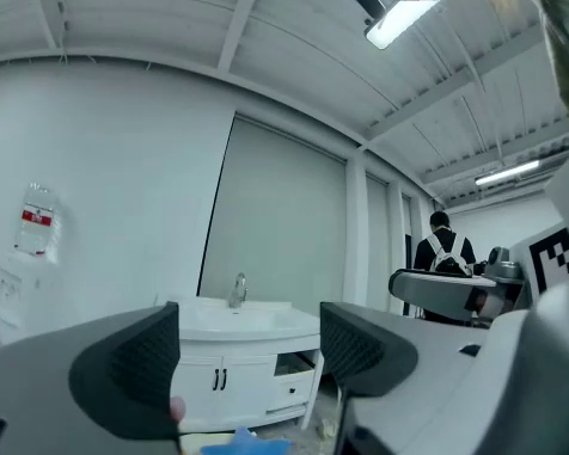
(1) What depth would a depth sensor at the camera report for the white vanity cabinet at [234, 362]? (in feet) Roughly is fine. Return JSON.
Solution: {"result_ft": 2}
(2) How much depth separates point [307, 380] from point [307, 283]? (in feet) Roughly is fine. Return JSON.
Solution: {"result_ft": 3}
